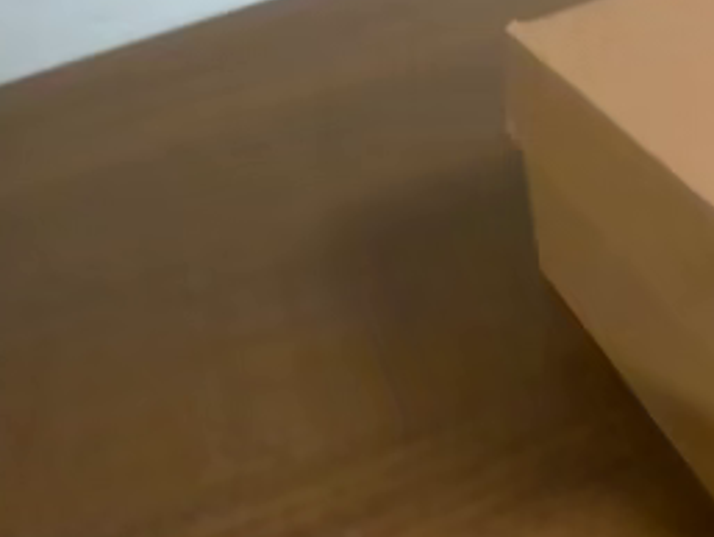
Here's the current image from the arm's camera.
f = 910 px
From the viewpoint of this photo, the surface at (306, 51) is 0.524 meters away.
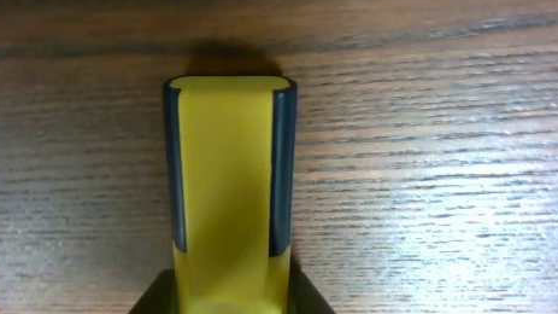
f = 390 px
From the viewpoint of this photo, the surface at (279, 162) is 0.068 meters away.
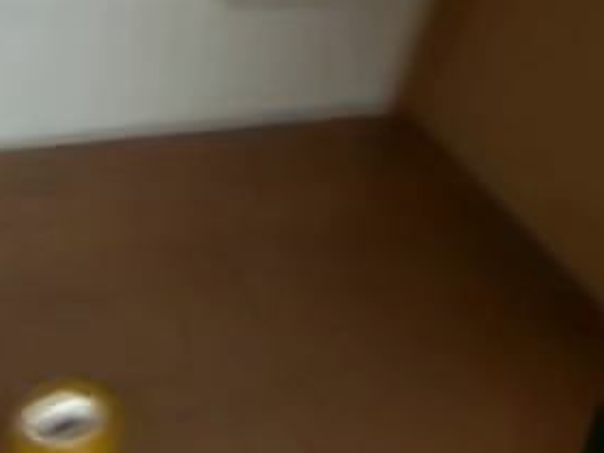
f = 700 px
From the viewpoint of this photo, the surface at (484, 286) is 0.588 meters away.
